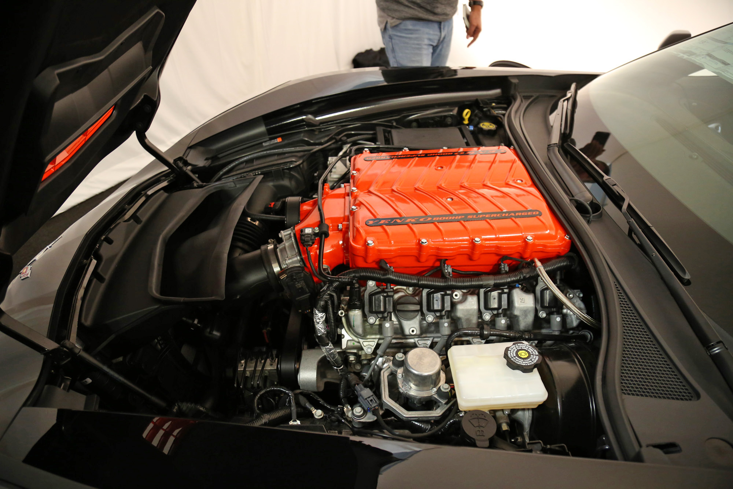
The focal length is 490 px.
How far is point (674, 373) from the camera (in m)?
0.86
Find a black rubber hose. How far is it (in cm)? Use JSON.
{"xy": [459, 281], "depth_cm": 107.8}
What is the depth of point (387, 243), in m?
1.09
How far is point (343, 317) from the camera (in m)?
1.14
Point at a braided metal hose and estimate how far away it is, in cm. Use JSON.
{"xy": [563, 296], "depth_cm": 102.0}
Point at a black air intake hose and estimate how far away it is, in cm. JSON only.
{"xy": [252, 273], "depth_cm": 106.2}
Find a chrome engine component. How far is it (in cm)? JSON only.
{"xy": [415, 385], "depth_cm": 97.8}
